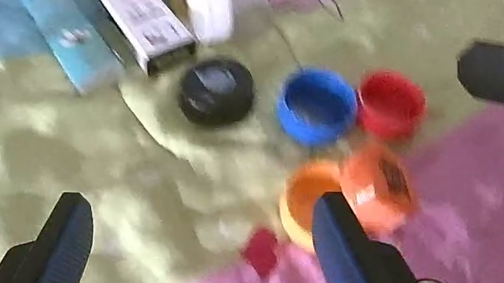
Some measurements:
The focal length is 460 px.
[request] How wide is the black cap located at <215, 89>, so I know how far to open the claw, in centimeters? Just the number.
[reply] 2.8
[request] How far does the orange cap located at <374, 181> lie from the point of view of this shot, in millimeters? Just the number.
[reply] 139
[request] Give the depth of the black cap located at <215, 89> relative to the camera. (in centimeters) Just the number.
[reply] 17.7
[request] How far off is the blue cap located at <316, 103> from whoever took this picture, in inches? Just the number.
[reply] 7.3
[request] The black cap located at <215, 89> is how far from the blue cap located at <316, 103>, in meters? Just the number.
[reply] 0.043
